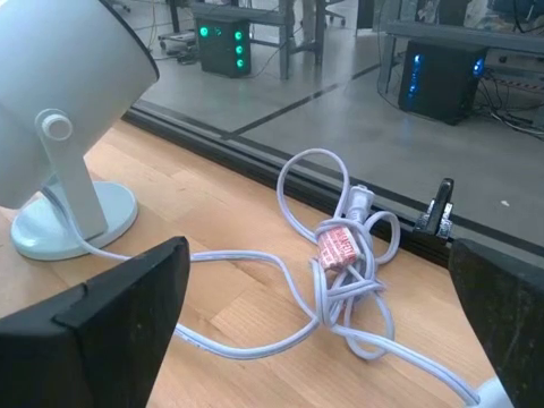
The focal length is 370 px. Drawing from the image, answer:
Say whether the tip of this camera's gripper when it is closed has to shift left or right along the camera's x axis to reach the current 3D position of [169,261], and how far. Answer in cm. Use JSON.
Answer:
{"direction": "left", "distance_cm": 4.1}

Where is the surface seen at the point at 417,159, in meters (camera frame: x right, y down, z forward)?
(0.861, -0.265, 2.144)

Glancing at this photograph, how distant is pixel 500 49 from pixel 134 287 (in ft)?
9.419

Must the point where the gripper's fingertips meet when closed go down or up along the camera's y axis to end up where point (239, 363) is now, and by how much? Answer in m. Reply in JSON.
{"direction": "down", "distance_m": 0.077}

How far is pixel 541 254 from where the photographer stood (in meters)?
1.466

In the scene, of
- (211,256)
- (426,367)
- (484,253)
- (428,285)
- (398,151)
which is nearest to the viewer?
(484,253)

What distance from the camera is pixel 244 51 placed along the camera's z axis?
3345mm

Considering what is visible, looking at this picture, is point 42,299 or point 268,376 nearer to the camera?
point 268,376

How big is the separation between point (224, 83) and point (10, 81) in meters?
3.189

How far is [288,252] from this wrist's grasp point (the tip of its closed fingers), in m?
0.190

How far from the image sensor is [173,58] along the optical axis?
381.6 cm

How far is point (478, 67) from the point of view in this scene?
7.760 ft

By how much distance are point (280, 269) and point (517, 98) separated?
329.5cm

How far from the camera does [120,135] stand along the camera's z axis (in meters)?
0.488

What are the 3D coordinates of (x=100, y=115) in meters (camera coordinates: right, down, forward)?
(-0.128, -0.066, 0.279)

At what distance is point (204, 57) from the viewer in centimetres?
350.2

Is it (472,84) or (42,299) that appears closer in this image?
(42,299)

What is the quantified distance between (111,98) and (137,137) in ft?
0.683

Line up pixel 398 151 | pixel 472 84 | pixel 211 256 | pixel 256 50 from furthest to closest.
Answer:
pixel 256 50 → pixel 472 84 → pixel 398 151 → pixel 211 256

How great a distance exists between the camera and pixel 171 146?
0.454 m

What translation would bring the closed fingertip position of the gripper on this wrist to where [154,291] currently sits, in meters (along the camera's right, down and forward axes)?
(-0.042, 0.002, -0.020)

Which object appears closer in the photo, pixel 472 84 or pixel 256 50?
pixel 472 84

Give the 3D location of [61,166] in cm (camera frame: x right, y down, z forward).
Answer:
(-15.0, -2.7, 26.7)

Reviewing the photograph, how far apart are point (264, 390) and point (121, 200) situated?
22.5 centimetres

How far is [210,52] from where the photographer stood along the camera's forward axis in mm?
3453

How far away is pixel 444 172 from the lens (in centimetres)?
200.2

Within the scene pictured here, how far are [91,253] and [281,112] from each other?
2576 millimetres
